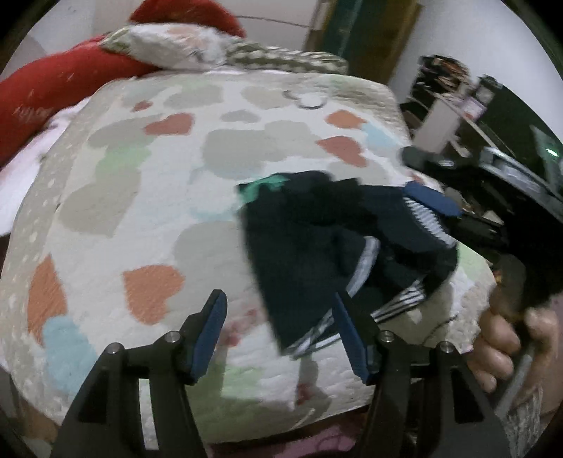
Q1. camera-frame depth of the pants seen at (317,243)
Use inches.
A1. The distance from the camera to the pants seen at (317,243) is 7.2 inches.

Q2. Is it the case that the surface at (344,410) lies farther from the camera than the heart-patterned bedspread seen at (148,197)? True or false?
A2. False.

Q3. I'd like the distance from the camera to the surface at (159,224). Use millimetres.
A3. The surface at (159,224) has a depth from the camera of 196 millimetres.

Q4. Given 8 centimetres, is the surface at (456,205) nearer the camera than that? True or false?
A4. False.

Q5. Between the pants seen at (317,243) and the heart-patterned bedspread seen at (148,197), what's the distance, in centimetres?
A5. The heart-patterned bedspread seen at (148,197) lies at a distance from the pants seen at (317,243) of about 18.9 centimetres.

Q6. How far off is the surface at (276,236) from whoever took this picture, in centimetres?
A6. The z-distance from the camera to the surface at (276,236) is 18.4 centimetres.

